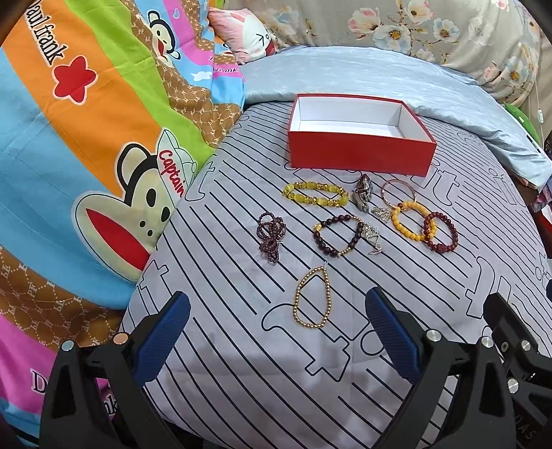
> What depth would a depth sensor at the camera report for point x=114, y=141? No need to be exact. Write numbers in words.
two hundred six millimetres
> Give the depth of point x=226, y=304 relative to the camera. No need to be exact. Write numbers in words.
two hundred fifteen millimetres
> Would you say point x=231, y=77 lies more than 200 millimetres from where the camera is? True or false?
true
> Can you tell how far point x=354, y=310 is from the camera? No need to be exact. Write numbers in words.
one hundred ninety-six millimetres
> Point x=185, y=257 is it farther from camera than point x=435, y=87? True or false?
false
